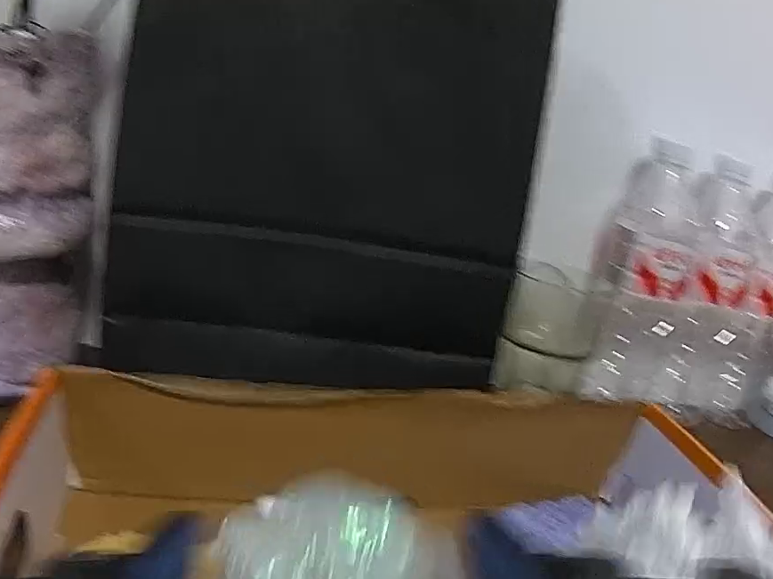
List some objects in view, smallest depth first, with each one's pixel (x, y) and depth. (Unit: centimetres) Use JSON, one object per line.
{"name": "clear plastic bottle", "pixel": [720, 298], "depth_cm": 46.5}
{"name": "clear plastic bottle", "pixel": [640, 351], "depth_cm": 49.5}

